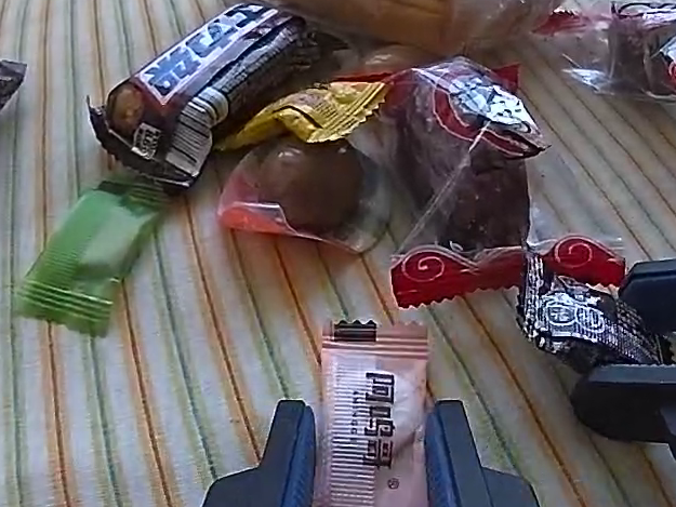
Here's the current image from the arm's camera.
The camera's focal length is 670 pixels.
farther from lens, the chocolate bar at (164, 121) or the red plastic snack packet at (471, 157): the chocolate bar
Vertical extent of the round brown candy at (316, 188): 16 millimetres
